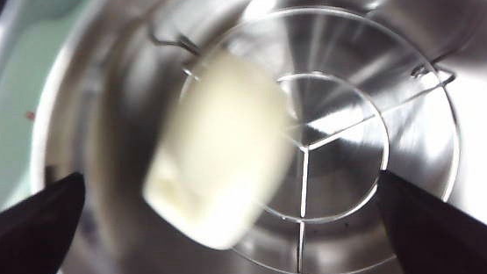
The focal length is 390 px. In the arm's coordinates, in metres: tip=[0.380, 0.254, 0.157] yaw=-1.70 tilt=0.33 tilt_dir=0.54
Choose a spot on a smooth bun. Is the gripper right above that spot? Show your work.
Smooth bun: pixel (219, 147)
Going straight down, the gripper lands at: (233, 184)
Gap right in the picture: about -0.005 m
Gap up in the picture: about 0.012 m
Picture right, in the arm's axes = (cos(yaw), sin(yaw)) = (cos(-1.70), sin(-1.70)) = (-0.129, -0.992)
Picture up, in the arm's axes = (-sin(yaw), cos(yaw)) = (0.992, -0.129)
Move = gap right * picture right + gap up * picture up = -0.005 * (-0.129, -0.992) + 0.012 * (0.992, -0.129) = (0.013, 0.003) m
New position = tip + move = (0.380, 0.254) + (0.013, 0.003) = (0.393, 0.257) m
Length of the move = sqrt(0.013^2 + 0.003^2) = 0.013 m
Lined up (within 0.02 m)? 0.013 < 0.02, so yes
